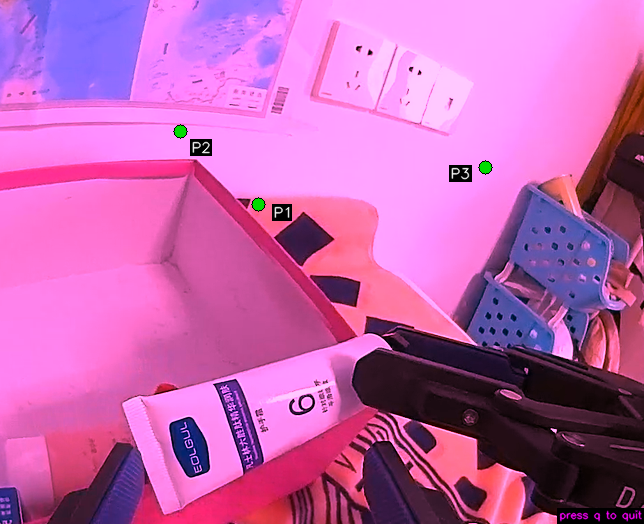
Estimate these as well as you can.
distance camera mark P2 I'd estimate 13.9 in.
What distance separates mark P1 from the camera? The depth is 16.7 in.
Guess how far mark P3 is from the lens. Estimated at 26.5 in.
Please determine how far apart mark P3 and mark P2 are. About 20.1 in, straight-line.
